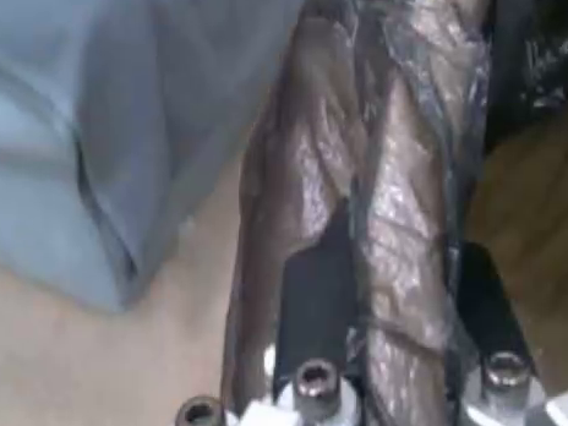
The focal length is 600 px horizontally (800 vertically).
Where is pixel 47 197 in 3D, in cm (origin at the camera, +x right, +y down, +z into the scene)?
(-22.4, -1.1, 58.5)

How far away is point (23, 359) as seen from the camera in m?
0.654

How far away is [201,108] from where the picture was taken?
2.061 ft

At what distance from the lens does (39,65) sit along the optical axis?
45.6 centimetres

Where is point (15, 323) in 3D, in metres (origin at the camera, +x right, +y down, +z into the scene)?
(-0.299, 0.093, 0.688)

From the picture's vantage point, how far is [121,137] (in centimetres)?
50.5

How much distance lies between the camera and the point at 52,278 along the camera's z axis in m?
0.687

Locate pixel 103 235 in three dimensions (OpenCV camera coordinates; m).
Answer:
(-0.154, 0.015, 0.525)

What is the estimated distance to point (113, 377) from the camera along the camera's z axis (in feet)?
2.081

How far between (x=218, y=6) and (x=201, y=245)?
223 mm

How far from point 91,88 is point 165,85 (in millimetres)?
98

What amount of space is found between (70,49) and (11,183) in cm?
18.5

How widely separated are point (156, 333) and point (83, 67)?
0.272m

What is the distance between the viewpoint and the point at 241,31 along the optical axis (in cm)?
69.1

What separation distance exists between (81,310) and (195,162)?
0.628 feet

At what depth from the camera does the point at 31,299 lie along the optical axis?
2.335 ft

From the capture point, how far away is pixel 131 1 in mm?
506
